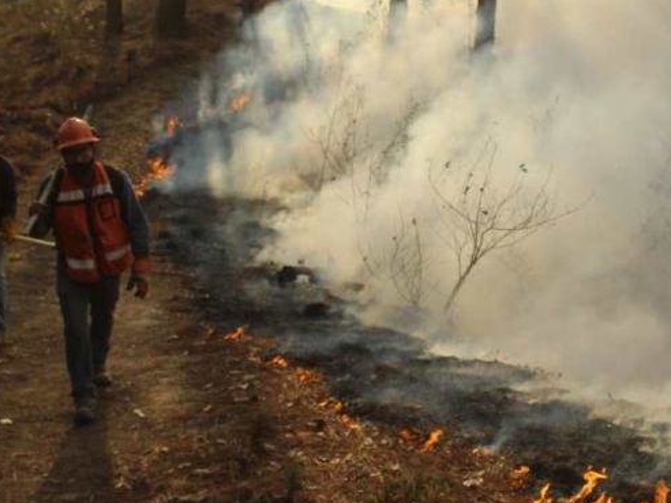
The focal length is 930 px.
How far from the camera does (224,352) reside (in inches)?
292

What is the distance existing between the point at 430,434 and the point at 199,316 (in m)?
3.28

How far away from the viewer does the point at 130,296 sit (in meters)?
9.20

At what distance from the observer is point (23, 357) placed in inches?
294

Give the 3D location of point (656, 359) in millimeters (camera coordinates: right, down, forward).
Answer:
(2947, 988, 8676)

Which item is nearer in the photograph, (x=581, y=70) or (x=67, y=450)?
(x=67, y=450)

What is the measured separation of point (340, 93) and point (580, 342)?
798cm

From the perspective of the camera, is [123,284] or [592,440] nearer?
[592,440]

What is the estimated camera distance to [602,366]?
838cm

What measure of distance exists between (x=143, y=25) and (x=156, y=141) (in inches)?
288

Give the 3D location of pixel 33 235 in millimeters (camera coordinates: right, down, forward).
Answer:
(-1976, -107, 6044)

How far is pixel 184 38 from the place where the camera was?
20.5 metres

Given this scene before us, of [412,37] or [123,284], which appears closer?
[123,284]

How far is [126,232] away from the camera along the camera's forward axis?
6091mm

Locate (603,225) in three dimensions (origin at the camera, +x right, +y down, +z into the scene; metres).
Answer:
(2.92, -0.28, 10.27)

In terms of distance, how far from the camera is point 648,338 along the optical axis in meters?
8.94

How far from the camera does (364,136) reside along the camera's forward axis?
43.1ft

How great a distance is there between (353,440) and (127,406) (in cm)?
171

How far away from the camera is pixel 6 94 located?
57.7 ft

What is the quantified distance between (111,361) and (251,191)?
230 inches

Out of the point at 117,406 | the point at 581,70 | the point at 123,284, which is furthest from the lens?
the point at 581,70

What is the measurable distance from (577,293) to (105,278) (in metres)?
5.17

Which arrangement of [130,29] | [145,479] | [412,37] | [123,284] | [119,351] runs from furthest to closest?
1. [130,29]
2. [412,37]
3. [123,284]
4. [119,351]
5. [145,479]
